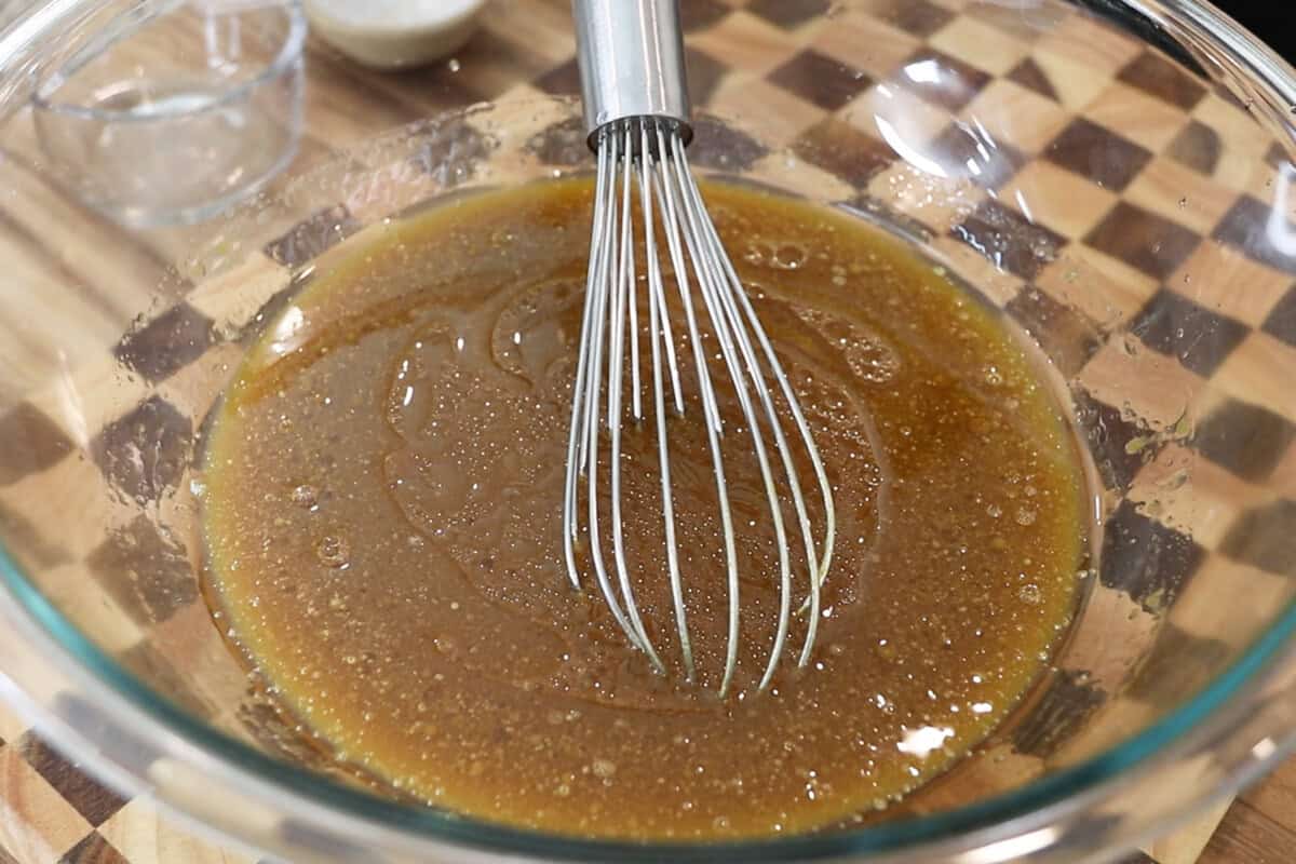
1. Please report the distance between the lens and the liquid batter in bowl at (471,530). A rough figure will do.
It's 0.40 metres away.
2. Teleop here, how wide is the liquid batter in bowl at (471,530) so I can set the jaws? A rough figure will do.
Best guess: 0.18 metres.
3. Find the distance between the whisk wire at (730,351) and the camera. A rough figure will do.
About 0.41 metres.
